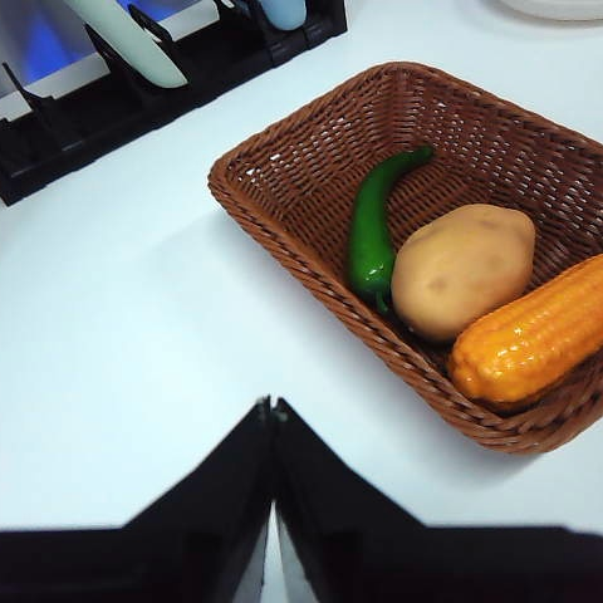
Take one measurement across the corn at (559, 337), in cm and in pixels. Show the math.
Real size ≈ 4.3 cm
Endpoints: (533, 290), (576, 366)
Size in pixels = √((576 - 533)² + (366 - 290)²) = 87 px
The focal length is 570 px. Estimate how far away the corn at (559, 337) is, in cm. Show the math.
Depth = focal length · real size / size in pixels = 570 · 4.3 / 87 = 28.2 cm
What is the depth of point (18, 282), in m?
0.48
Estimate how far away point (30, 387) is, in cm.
40.5
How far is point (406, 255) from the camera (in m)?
0.32
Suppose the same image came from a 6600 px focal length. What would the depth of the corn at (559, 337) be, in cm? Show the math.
Depth = focal length · real size / size in pixels = 6600 · 4.3 / 87 = 326.2 cm
